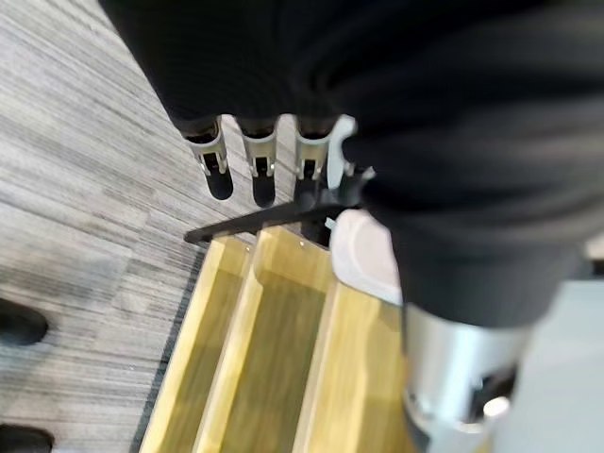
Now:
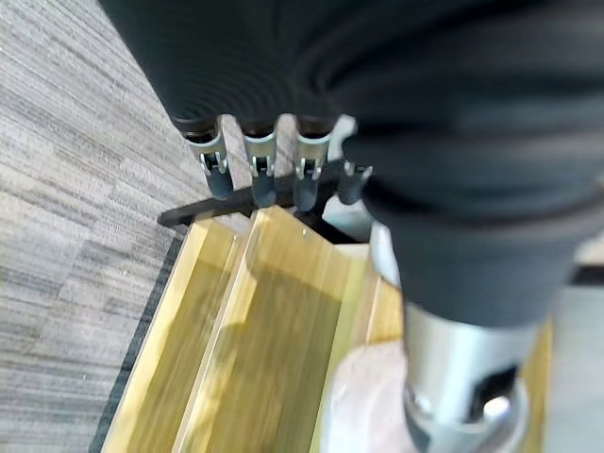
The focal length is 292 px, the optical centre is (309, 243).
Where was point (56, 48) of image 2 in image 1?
[98, 109]
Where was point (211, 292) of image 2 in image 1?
[230, 296]
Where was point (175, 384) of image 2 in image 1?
[204, 372]
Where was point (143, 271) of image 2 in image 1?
[175, 281]
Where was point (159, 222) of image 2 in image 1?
[185, 240]
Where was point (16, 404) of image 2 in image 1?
[81, 391]
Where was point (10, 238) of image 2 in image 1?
[73, 261]
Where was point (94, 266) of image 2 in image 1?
[136, 279]
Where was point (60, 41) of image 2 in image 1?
[101, 103]
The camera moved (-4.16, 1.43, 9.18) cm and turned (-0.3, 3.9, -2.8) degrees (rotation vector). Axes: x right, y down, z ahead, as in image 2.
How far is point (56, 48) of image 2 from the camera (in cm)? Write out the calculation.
In image 1: (98, 109)
Lens distortion: small
Corrected for the turn = (98, 109) rotated by (0.3, -3.9, 2.8) degrees = (73, 89)
Parallax in y = 89 − 48 = 41 px
Pixels from centre = 89 − 243 = -154 px
Depth = (focal length × move down − pixels from centre × move ahead) / parallax = (292 × 1.43 − (-154) × 9.18) / 41 = (417.56 − (-1413.72)) / 41 = 1831.28 / 41 = 44.7 cm
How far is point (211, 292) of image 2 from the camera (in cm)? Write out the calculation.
In image 1: (230, 296)
Lens distortion: small
Corrected for the turn = (230, 296) rotated by (0.3, -3.9, 2.8) degrees = (206, 291)
Parallax in x = 206 − 211 = -5 px, too small to triangulate
Estimated depth ≈ 49.7 cm
